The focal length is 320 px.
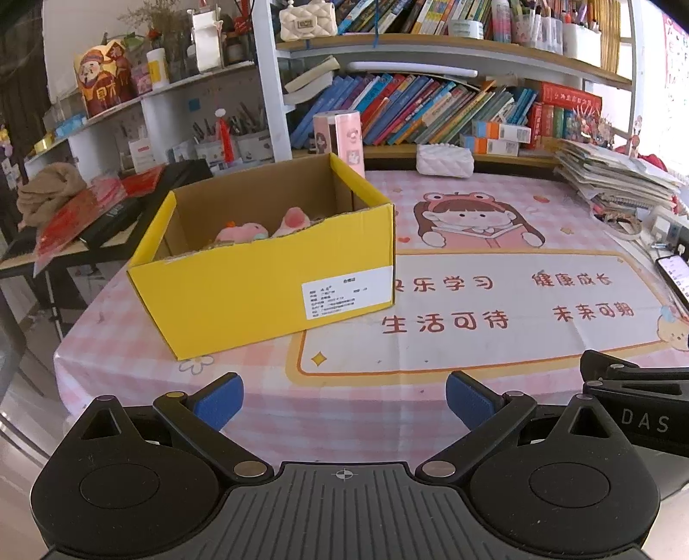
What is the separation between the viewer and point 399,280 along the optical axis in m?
0.377

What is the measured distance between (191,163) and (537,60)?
38.09 inches

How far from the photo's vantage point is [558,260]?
38.6cm

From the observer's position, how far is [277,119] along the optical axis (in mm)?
651

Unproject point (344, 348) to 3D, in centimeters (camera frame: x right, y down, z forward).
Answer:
(-0.2, 4.9, 30.3)

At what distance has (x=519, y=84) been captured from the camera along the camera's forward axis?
26.25 inches

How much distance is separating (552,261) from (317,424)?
0.374 metres

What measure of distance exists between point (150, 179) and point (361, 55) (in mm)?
634

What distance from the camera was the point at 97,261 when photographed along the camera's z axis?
0.567 meters

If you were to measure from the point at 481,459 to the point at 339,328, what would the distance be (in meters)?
0.264

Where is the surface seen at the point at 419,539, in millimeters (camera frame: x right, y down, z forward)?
(12, 40, 41)

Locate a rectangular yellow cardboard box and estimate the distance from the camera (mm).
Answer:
(263,276), 270 mm

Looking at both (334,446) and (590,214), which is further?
(590,214)

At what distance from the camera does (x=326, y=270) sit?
287 millimetres

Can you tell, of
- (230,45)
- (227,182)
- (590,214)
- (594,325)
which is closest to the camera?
(594,325)

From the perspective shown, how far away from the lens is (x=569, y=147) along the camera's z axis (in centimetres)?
54.8

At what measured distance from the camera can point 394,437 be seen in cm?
28.5

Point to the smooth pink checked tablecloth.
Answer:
[474, 345]

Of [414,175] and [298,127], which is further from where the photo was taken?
[298,127]
